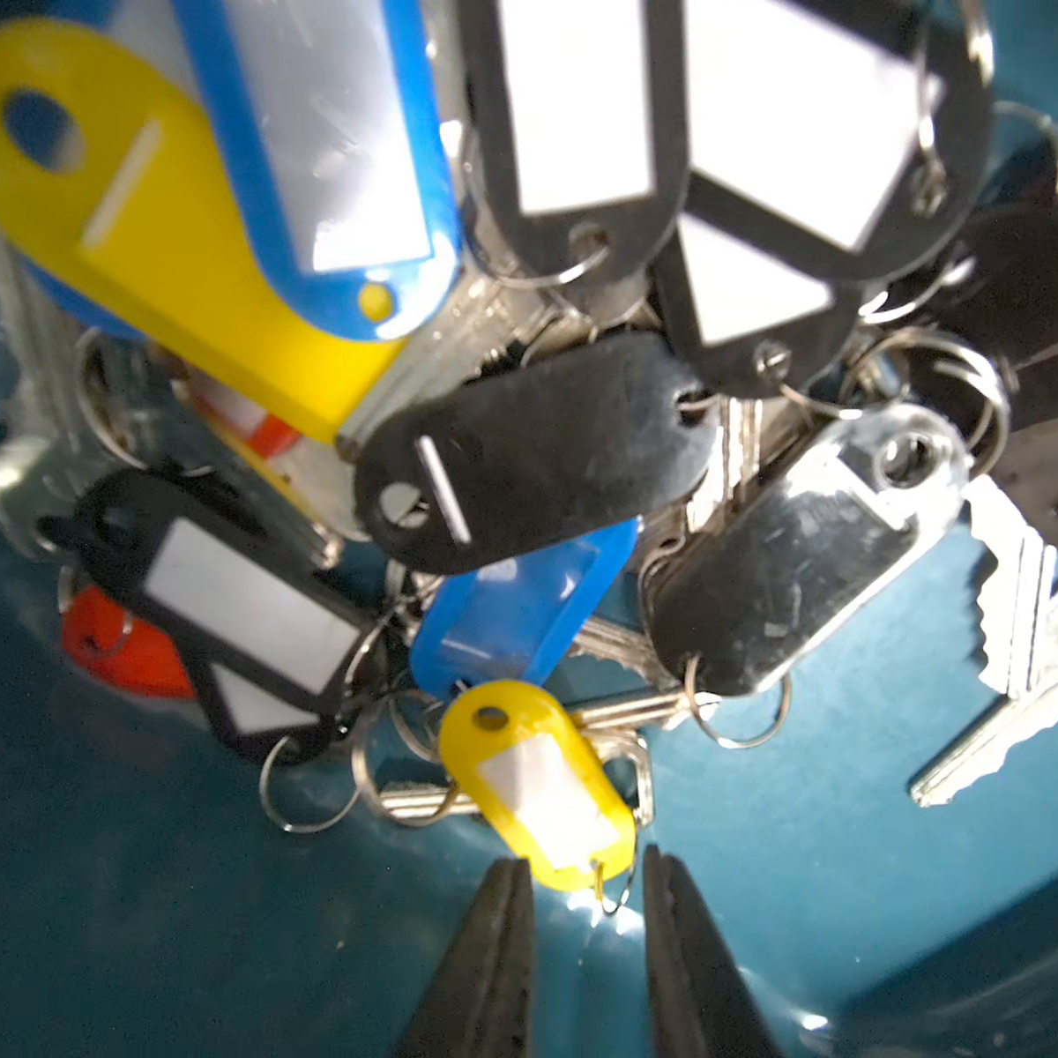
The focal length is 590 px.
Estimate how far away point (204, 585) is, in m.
0.088
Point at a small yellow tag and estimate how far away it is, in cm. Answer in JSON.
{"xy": [533, 778], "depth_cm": 10.1}
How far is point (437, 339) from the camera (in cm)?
7.2
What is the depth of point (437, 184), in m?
0.064
